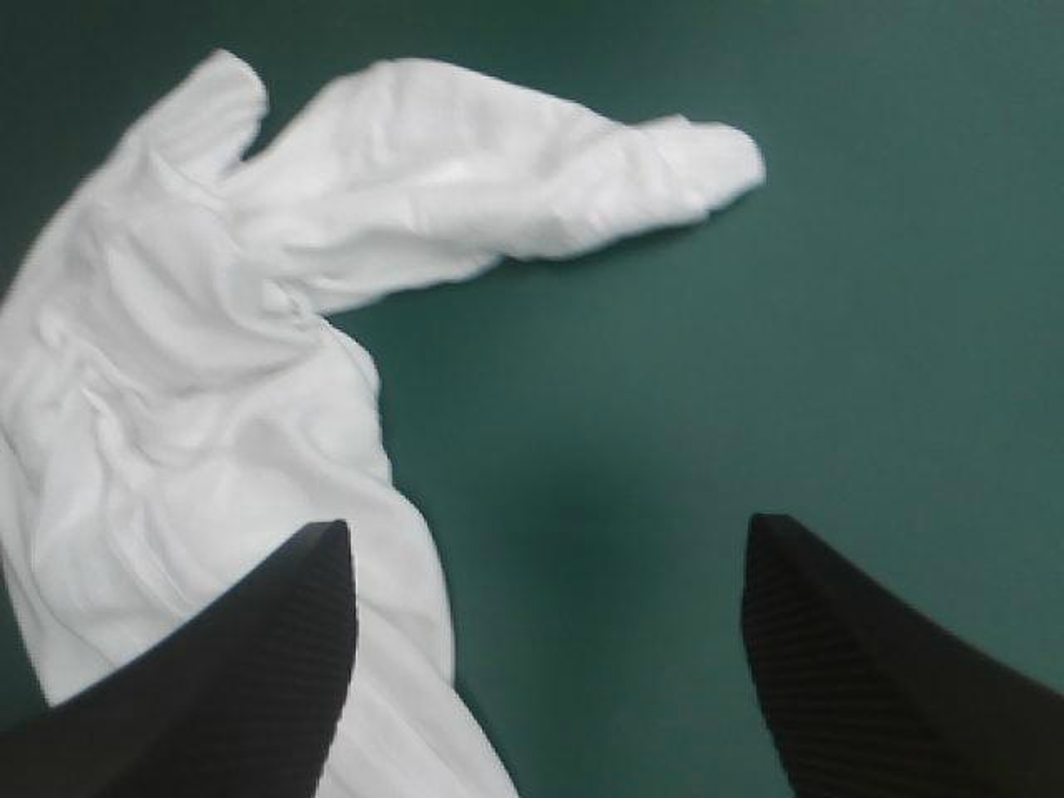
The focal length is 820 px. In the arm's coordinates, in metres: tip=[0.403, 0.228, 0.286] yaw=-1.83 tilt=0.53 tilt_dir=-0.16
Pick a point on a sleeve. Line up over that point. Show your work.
Sleeve: at (419, 173)
Going straight down, the gripper lands at: (559, 526)
Offset right in the picture ~ -0.060 m
Offset up in the picture ~ 0.143 m
Picture right, in the arm's axes = (cos(yaw), sin(yaw)) = (cos(-1.83), sin(-1.83)) = (-0.256, -0.967)
Picture up, in the arm's axes = (-sin(yaw), cos(yaw)) = (0.967, -0.256)
Move = offset right * picture right + offset up * picture up = -0.060 * (-0.256, -0.967) + 0.143 * (0.967, -0.256) = (0.154, 0.021) m
Goal = tip + move = (0.403, 0.228) + (0.154, 0.021) = (0.557, 0.249) m
Distance to move = sqrt(0.154**2 + 0.021**2) = 0.155 m
Lined up to begin with (within 0.02 m)? 0.155 >= 0.02, so no
